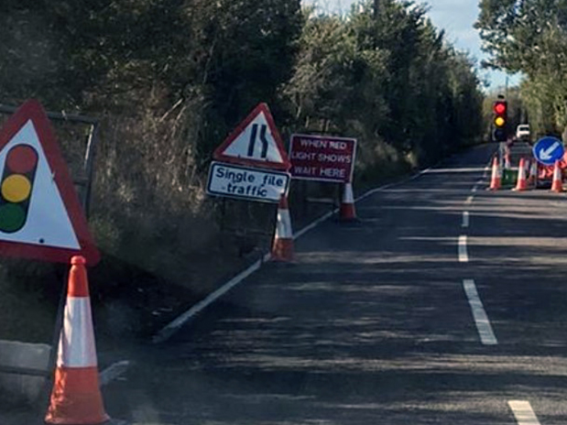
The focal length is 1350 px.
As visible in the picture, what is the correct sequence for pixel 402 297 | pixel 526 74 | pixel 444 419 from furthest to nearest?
pixel 526 74 → pixel 402 297 → pixel 444 419

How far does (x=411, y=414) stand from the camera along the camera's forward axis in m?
8.64

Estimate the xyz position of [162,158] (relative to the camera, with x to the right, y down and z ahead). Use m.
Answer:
(-1.69, -0.75, 18.91)

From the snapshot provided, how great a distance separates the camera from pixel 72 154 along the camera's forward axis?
15.8 meters

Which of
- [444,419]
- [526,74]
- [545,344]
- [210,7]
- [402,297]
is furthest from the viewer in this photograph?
[526,74]

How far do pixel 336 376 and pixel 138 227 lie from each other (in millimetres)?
6718

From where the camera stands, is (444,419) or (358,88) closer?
(444,419)

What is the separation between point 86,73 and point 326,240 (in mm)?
8964

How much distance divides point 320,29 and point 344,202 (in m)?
15.3

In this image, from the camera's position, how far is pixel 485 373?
10.1 metres

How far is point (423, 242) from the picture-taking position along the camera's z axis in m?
21.2

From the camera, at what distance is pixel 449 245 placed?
20.5 metres

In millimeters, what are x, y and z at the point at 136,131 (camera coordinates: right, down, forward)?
(-2014, -1107, 18507)

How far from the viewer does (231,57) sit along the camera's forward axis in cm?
2433

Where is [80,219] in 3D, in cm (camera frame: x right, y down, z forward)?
(-125, 4, 834)

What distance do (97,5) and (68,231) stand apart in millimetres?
4910

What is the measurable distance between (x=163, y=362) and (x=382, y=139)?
4261 cm

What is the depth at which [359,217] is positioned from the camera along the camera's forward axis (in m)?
27.2

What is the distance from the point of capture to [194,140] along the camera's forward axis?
20999mm

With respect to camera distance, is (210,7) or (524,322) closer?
(524,322)

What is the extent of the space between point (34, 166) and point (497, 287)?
26.4ft

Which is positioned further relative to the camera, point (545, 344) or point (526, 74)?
point (526, 74)

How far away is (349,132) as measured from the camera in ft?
142
